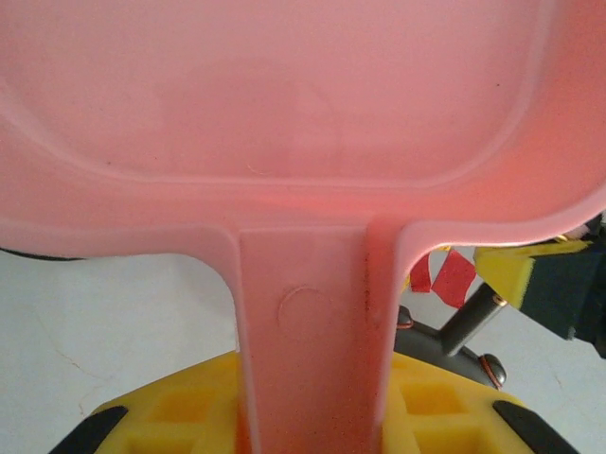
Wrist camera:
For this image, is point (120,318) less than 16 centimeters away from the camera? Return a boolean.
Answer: false
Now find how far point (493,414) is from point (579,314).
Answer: about 20.3 centimeters
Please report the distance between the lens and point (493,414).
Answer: about 6.1 centimeters
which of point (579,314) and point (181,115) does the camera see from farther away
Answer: point (579,314)
